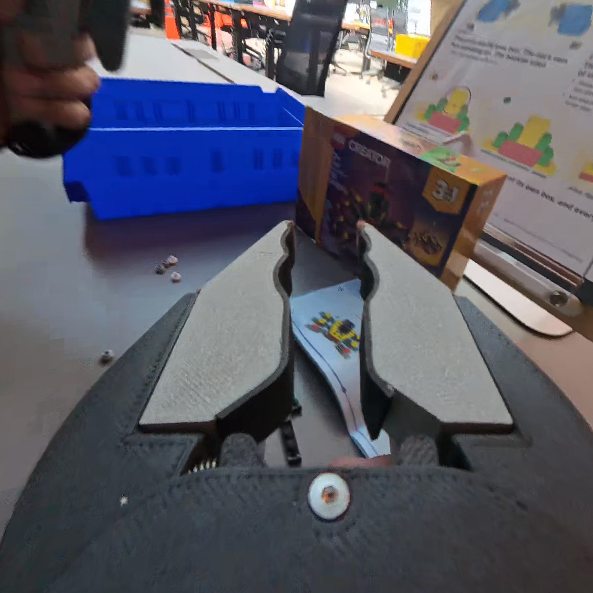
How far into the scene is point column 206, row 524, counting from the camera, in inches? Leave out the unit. 2.1
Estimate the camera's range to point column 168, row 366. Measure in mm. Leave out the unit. 79
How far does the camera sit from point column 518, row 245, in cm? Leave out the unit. 27.4
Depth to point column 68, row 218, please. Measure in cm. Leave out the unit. 39.1
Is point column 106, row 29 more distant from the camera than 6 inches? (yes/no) yes
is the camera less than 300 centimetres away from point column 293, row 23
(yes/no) yes
